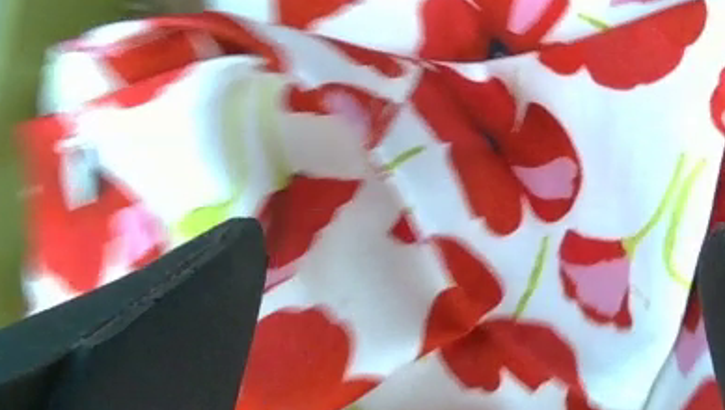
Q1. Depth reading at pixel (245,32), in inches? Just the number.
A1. 6.9

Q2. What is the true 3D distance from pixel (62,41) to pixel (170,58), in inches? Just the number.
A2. 2.5

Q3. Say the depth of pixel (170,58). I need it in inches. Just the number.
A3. 7.1

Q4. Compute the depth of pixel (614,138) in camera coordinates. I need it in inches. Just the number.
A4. 7.5

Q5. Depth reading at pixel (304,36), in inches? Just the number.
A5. 7.5

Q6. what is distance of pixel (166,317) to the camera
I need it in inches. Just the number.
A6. 4.4

